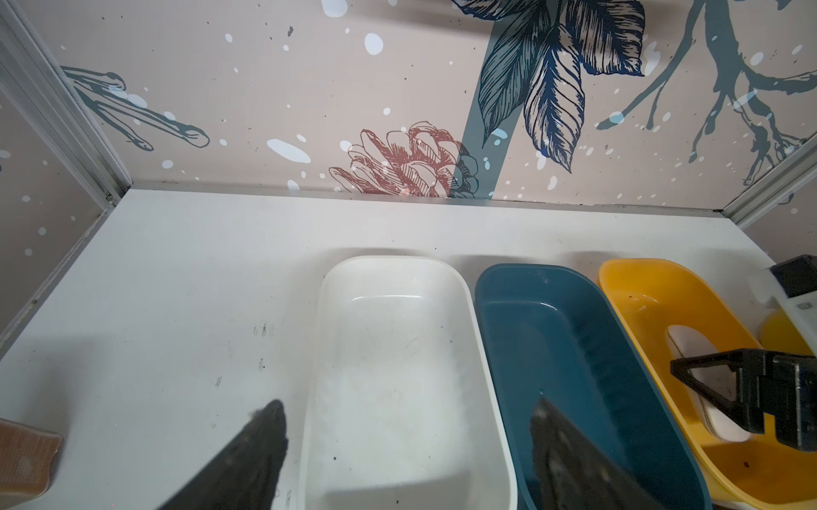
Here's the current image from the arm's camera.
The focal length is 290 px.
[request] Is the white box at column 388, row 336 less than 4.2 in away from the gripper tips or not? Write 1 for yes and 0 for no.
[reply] 0
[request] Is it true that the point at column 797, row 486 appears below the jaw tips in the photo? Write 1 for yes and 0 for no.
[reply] 1
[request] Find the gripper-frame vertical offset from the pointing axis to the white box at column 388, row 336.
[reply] 6.0 in down
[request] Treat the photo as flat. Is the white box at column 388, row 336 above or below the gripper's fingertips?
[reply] above
